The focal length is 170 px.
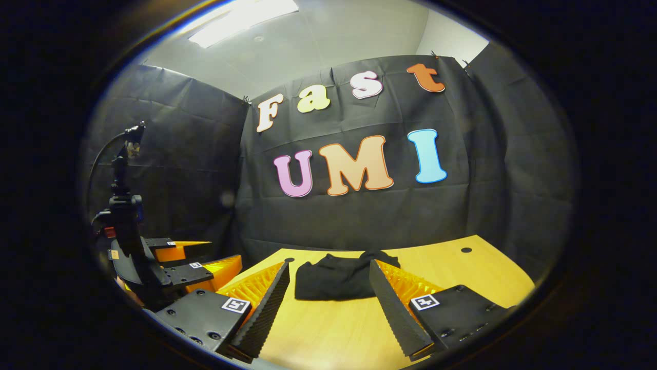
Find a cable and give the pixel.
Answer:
(98, 156)

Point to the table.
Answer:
(328, 328)

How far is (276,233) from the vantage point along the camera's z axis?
111.4 cm

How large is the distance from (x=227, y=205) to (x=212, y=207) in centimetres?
13.7

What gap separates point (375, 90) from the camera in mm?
775

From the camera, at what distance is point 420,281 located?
0.09 m

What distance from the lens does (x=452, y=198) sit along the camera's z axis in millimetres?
678

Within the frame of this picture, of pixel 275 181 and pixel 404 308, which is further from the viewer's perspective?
pixel 275 181

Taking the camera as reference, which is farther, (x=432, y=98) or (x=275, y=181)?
(x=275, y=181)

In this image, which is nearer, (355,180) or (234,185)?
(355,180)

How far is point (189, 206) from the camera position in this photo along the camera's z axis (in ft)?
2.84

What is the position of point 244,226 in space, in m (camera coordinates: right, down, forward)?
(-0.646, 0.232, 1.243)

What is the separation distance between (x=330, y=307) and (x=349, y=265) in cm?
22.0

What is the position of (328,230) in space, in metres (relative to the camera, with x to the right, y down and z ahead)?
(0.023, 0.192, 0.962)

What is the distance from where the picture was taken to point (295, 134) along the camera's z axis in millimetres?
1006

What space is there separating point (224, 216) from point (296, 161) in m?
0.72

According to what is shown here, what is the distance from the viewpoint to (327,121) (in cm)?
92.2

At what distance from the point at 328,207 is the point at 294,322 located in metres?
0.71

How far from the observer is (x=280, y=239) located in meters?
1.10
